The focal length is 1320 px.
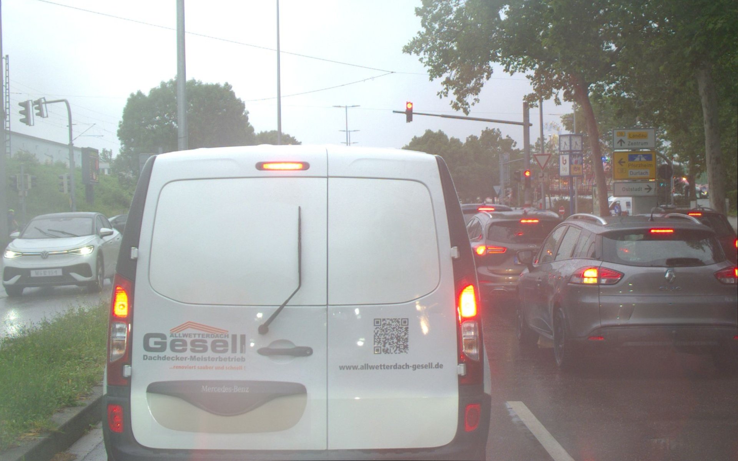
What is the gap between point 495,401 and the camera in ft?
18.5

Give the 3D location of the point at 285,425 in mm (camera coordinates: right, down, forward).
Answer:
(-343, 833, 5541)

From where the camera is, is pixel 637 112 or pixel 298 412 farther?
pixel 637 112

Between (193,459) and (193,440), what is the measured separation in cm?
8

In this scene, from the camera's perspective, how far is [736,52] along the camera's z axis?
107ft

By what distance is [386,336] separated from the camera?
5.61 metres

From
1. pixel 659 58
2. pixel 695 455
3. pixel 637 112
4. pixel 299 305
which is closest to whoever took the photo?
pixel 299 305

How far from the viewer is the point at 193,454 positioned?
5585 millimetres

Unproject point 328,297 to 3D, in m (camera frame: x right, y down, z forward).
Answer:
(-0.16, 0.30, 5.57)

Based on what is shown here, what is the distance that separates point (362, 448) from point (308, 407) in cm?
29

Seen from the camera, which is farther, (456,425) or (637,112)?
(637,112)

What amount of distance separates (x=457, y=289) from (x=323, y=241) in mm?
611

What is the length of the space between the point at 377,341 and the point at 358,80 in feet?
3.62

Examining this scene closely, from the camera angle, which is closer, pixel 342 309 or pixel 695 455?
pixel 342 309

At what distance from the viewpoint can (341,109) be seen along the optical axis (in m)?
5.64

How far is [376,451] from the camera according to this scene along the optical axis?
18.3 ft

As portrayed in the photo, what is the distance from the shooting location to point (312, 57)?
220 inches

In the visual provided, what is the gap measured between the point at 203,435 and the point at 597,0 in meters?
30.8

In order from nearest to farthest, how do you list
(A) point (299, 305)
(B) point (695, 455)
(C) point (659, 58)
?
(A) point (299, 305) → (B) point (695, 455) → (C) point (659, 58)

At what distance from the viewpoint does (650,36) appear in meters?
32.9

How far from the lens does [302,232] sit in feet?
18.5

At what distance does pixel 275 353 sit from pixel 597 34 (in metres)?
31.7

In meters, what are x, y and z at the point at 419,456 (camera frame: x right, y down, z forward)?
(0.22, 0.97, 5.60)
